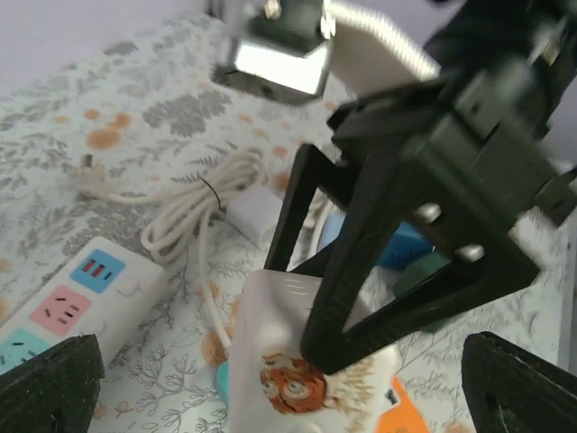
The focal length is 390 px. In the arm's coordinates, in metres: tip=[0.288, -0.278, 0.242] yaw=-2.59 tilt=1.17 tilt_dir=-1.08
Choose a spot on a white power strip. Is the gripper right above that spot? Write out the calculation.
White power strip: pixel (98, 298)
Going straight down, the gripper lands at: (257, 422)
Error right in the picture ≈ -0.121 m
Error up in the picture ≈ 0.122 m
Picture right, in the arm's axes = (cos(yaw), sin(yaw)) = (cos(-2.59), sin(-2.59)) = (-0.852, -0.524)
Picture up, in the arm's axes = (-sin(yaw), cos(yaw)) = (0.524, -0.852)
Move = error right × picture right + error up × picture up = -0.121 × (-0.852, -0.524) + 0.122 × (0.524, -0.852) = (0.167, -0.041) m
New position = tip + move = (0.288, -0.278) + (0.167, -0.041) = (0.455, -0.319) m
Length of the move = √(0.167² + (-0.041)²) = 0.172 m
Lined up (within 0.02 m)? 0.172 ≥ 0.02, so no
